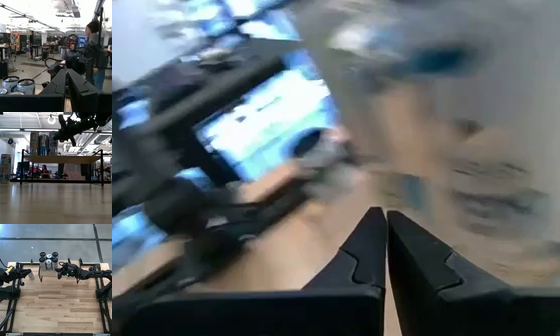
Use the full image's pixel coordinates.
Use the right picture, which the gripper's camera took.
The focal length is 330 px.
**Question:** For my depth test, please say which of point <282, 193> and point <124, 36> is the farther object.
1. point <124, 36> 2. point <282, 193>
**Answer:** 1. point <124, 36>

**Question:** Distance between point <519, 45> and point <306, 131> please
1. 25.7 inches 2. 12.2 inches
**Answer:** 2. 12.2 inches

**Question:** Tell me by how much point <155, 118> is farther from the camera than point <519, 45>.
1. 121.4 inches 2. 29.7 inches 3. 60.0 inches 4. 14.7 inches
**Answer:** 2. 29.7 inches

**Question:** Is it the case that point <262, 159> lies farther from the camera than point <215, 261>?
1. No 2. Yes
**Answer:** 2. Yes

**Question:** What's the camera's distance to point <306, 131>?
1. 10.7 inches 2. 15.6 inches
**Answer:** 2. 15.6 inches

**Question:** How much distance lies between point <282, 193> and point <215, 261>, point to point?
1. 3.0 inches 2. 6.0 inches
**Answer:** 2. 6.0 inches

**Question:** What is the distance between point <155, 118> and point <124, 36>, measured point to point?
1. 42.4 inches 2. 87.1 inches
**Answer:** 2. 87.1 inches

